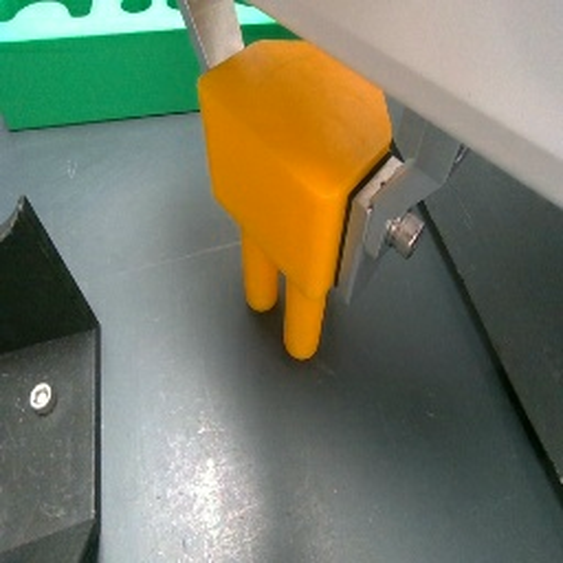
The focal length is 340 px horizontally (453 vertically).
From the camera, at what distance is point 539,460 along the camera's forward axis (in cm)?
16.7

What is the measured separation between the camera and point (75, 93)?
0.799ft

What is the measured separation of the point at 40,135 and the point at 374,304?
0.26 m

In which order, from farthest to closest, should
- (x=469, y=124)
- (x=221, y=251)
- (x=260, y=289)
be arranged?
1. (x=221, y=251)
2. (x=260, y=289)
3. (x=469, y=124)

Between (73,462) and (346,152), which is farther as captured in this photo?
(73,462)

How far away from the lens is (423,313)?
0.657 ft

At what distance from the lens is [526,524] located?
155 millimetres

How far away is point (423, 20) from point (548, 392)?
16.6 cm

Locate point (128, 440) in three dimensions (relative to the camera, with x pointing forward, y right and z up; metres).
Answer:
(0.163, -0.070, -0.057)

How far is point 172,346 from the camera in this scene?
185mm

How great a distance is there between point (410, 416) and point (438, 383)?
0.02 meters

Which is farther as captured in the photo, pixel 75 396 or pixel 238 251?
pixel 238 251

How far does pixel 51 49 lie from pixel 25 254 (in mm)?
143

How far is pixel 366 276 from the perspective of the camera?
0.447 feet

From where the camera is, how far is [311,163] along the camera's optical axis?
111 mm

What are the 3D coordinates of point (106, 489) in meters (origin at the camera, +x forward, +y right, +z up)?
(0.154, -0.076, -0.071)

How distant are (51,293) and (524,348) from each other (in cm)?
23.2

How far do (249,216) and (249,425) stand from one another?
0.08m

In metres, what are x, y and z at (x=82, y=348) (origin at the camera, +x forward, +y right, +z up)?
(0.175, -0.099, -0.026)

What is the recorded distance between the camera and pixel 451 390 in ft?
0.59

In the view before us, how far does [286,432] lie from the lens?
6.62 inches

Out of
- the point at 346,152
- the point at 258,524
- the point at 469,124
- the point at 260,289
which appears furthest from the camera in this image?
the point at 260,289

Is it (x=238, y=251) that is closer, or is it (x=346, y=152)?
(x=346, y=152)
